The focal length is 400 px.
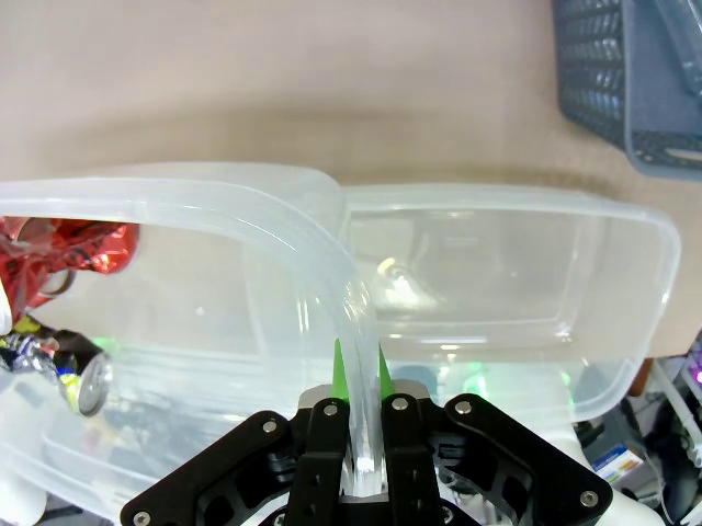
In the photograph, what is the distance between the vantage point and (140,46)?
0.28m

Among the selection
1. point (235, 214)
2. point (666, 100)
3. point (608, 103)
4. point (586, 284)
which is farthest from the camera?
point (586, 284)

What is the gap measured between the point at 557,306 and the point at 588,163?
0.15m

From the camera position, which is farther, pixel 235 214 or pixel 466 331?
pixel 466 331

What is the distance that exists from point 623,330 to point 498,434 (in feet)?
0.99

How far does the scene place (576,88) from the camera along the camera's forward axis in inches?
9.44

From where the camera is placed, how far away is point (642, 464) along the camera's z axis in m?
1.18

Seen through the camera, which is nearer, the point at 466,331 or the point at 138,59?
the point at 138,59

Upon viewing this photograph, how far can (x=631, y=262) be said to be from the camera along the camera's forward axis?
0.971 feet

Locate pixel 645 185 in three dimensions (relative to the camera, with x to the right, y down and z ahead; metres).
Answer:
(0.281, -0.082, 0.302)

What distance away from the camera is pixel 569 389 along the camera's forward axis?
13.12 inches

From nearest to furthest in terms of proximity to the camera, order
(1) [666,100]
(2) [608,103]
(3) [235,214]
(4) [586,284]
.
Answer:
(3) [235,214] < (2) [608,103] < (1) [666,100] < (4) [586,284]

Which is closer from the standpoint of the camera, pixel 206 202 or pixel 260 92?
pixel 206 202

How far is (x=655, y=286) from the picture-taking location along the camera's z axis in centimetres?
25.3

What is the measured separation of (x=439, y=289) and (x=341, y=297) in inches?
10.56

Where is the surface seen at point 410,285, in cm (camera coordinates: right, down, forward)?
(5.6, 1.4, 37.2)

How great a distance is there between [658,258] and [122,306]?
52.0 cm

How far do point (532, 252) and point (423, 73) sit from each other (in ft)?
0.62

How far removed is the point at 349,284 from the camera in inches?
4.65

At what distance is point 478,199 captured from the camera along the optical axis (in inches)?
12.44

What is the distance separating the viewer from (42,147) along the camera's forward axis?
0.32m

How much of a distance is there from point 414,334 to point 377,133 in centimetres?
20.4

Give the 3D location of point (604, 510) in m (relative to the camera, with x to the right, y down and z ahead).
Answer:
(0.056, 0.053, 0.064)
